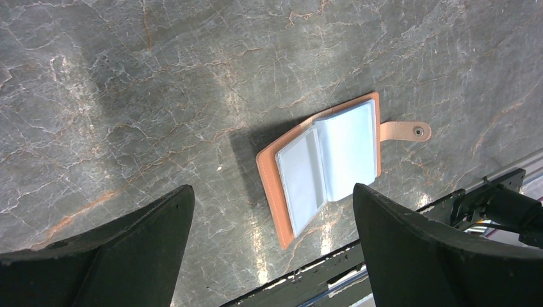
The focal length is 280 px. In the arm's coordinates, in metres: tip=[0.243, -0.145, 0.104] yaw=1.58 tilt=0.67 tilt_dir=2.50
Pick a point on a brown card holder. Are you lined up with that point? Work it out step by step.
Brown card holder: pixel (413, 131)
Where the gripper would land if lowered vertically: (222, 140)
Offset right in the picture ≈ 0.198 m
Offset up in the picture ≈ -0.011 m, ignoring height (the point only appears above the landing spot because of the viewpoint)
Picture right, in the arm's axes = (cos(yaw), sin(yaw)) = (cos(1.58), sin(1.58)) = (-0.009, 1.000)
Picture up, in the arm's axes = (-sin(yaw), cos(yaw)) = (-1.000, -0.009)
Move = offset right × picture right + offset up × picture up = 0.198 × (-0.009, 1.000) + (-0.011) × (-1.000, -0.009) = (0.009, 0.198) m
New position = tip + move = (0.243, -0.145) + (0.009, 0.198) = (0.252, 0.053) m
Length of the move = √(0.009² + 0.198²) = 0.198 m
Lined up (within 0.02 m)? 0.198 ≥ 0.02, so no
